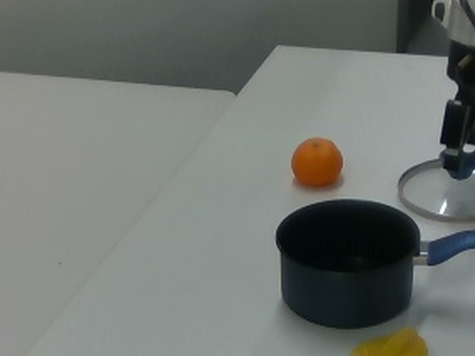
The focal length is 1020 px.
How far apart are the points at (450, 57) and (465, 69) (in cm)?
2.9
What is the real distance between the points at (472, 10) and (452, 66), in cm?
16.7
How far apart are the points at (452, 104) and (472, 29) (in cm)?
9.5
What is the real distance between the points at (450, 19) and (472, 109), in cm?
12.0
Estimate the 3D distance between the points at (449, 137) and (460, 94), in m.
0.057
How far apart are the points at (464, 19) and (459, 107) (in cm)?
10.8
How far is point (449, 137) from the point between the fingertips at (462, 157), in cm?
8.1
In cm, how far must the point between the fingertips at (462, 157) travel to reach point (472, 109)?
9.2
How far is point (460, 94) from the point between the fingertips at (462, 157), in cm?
11.3
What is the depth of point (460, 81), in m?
1.313
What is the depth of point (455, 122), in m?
1.311
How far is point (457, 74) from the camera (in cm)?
131.3
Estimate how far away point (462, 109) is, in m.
1.298
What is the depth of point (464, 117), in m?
1.302
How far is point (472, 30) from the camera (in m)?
1.264
